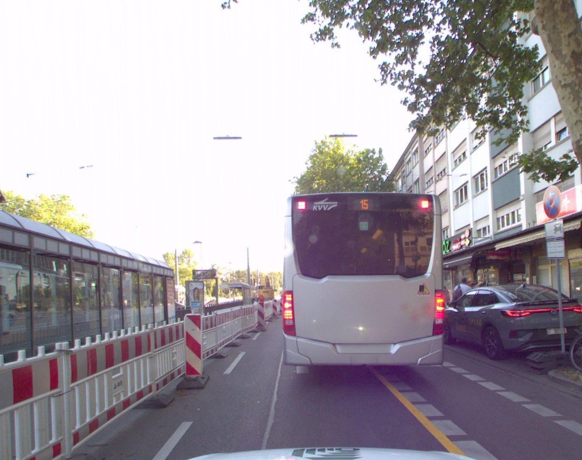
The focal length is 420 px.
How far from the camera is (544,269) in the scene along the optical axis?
58.6ft

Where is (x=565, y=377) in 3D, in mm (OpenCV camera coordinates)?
(4338, 2273, 6013)

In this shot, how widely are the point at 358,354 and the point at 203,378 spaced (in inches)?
108

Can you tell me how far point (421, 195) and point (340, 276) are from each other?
1.80 metres

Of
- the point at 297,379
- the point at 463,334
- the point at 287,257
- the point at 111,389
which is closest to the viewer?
the point at 111,389

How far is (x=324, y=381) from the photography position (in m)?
6.07

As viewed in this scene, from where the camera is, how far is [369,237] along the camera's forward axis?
632cm

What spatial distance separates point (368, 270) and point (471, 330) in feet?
16.0

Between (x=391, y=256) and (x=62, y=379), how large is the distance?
4.52 metres

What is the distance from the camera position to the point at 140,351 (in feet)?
17.7

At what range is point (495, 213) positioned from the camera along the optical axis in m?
22.3

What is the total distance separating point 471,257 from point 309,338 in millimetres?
21757

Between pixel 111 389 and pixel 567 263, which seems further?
pixel 567 263

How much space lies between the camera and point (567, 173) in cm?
684

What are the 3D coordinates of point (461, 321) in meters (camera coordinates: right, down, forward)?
(4.36, 2.29, 10.08)

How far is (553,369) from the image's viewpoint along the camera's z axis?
262 inches

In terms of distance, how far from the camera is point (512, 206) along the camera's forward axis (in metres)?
20.5

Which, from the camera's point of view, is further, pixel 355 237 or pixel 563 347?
pixel 563 347

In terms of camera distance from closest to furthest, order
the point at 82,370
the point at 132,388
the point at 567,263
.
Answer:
the point at 82,370 < the point at 132,388 < the point at 567,263

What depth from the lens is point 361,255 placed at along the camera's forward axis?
6.35 meters

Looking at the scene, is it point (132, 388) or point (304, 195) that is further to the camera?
point (304, 195)

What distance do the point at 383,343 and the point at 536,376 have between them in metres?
2.99

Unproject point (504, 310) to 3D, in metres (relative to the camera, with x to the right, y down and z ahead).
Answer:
(4.42, 1.62, 8.13)
